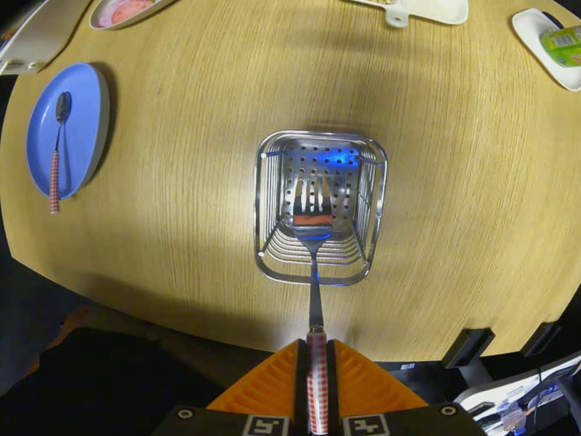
[request] I want to know how far the point at column 171, row 87 is from the camera. Roughly is fine.
[reply] 240 millimetres.
[request] Find the wooden table. Give the pixel, then the depth in mm.
[reply] column 485, row 172, 222 millimetres
